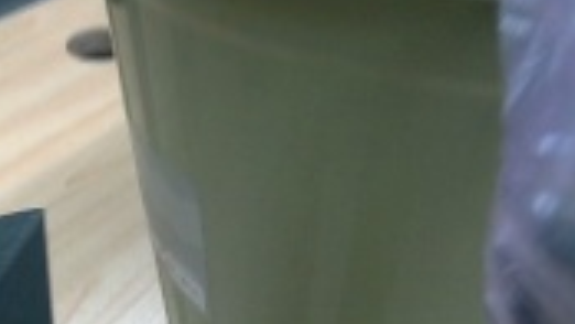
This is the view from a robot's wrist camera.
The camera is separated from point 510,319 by 76 millimeters.
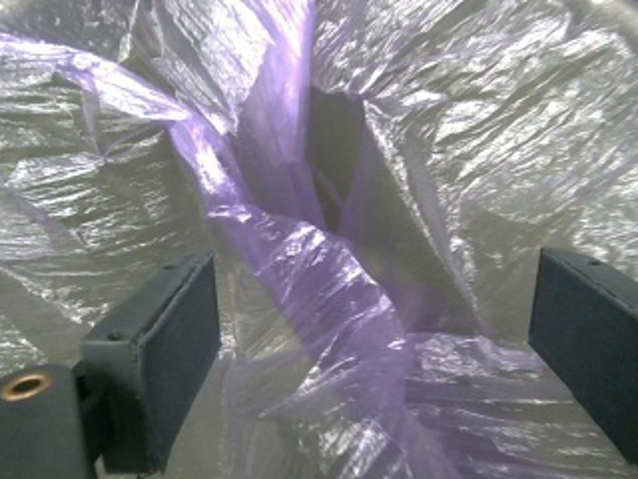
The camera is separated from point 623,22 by 117 millimeters.
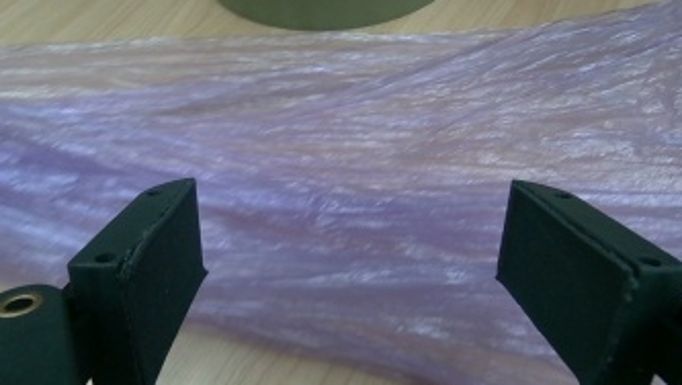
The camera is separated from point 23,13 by 266 millimeters.
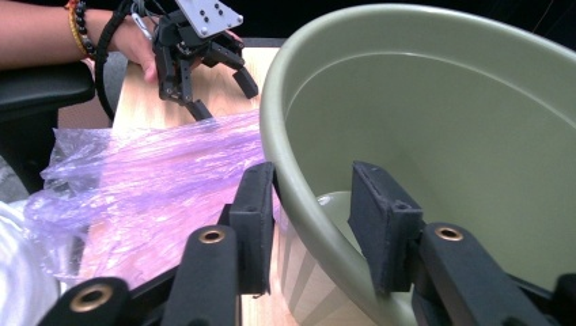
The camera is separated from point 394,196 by 77 millimeters.
